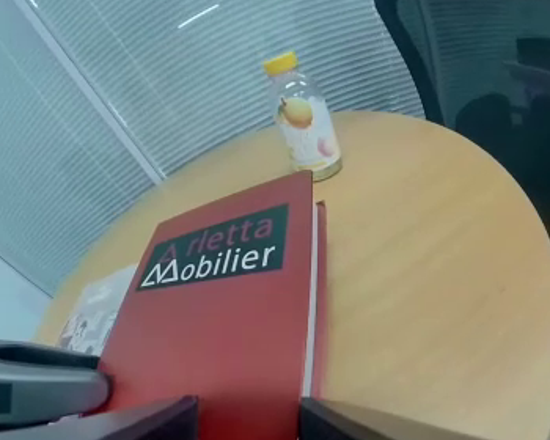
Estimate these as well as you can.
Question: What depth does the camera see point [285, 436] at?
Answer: 7.9 centimeters.

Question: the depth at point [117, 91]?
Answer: 67.2 centimeters.

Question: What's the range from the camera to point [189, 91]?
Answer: 73.0 centimeters.

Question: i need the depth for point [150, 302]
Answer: 14.7 centimeters.

